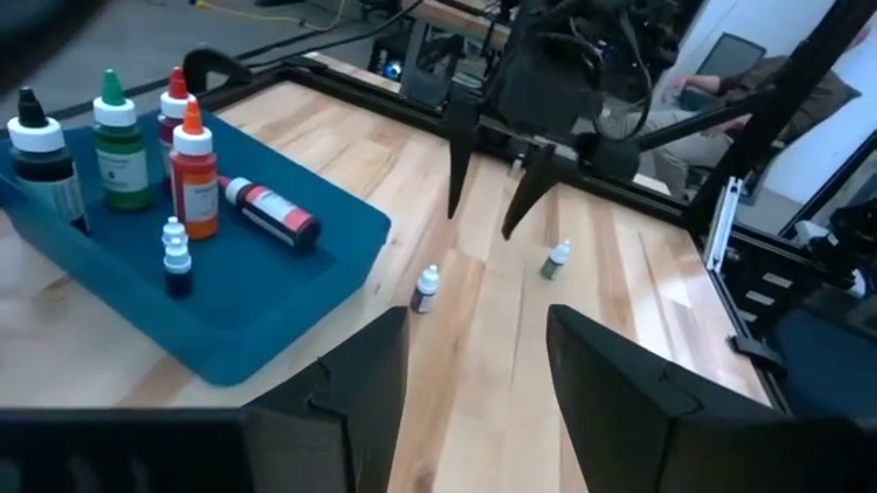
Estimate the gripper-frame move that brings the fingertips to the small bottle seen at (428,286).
Left: 2.3 cm, down: 10.7 cm, forward: 25.9 cm.
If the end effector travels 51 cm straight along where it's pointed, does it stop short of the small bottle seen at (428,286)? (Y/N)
N.
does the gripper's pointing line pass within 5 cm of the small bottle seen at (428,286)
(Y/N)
N.
